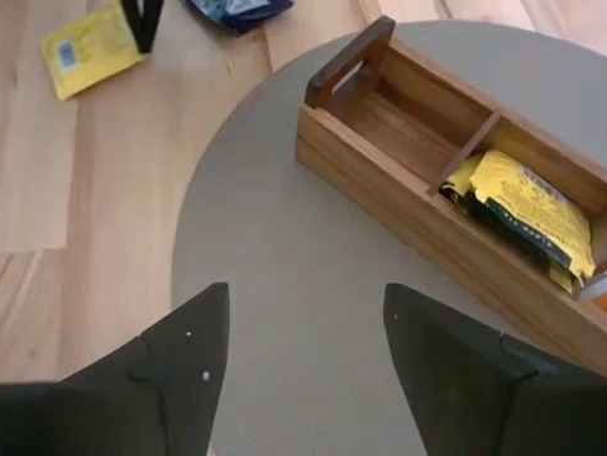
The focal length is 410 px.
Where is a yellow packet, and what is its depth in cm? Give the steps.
Pixel: (511, 189)
Edge pixels: (480, 165), (591, 254)
Apparent span = √((591 - 480)² + (254 - 165)²) = 142 px
True span ≈ 6.3 cm
Distance from the camera = focal length × true span / apparent span = 410 × 6.3 / 142 = 18.2 cm
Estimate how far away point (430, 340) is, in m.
0.082
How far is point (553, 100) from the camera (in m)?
0.282
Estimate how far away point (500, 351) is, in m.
0.068
